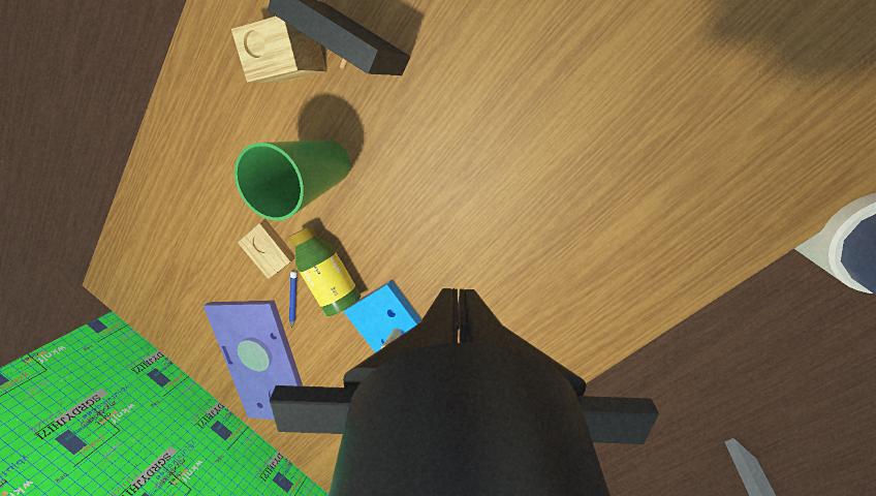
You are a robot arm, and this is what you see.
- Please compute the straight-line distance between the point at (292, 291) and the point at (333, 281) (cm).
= 10
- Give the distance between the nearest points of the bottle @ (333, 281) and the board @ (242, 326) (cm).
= 10
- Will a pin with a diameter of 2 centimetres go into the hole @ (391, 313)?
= no
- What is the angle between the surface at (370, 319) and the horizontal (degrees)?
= 0
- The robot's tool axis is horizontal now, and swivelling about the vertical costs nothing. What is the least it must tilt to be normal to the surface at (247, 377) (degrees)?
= 90
